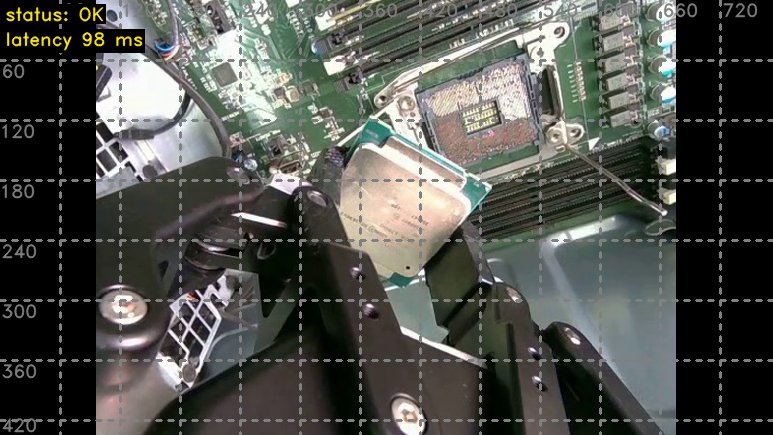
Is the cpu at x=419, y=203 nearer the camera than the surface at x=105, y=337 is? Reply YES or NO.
NO
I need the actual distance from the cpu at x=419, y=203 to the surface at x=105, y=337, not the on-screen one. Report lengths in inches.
Close to 4.1 inches.
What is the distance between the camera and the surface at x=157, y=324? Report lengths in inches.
Roughly 2.4 inches.
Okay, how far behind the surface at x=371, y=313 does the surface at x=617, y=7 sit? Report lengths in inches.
I'd say 5.1 inches.
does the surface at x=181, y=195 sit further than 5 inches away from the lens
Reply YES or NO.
NO
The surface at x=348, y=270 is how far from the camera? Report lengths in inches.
Maybe 3.6 inches.
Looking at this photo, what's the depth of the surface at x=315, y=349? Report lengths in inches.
The camera is 3.0 inches from the surface at x=315, y=349.
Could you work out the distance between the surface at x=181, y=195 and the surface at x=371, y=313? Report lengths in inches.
About 1.9 inches.
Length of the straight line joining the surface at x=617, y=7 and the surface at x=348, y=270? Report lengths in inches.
Close to 8.1 inches.
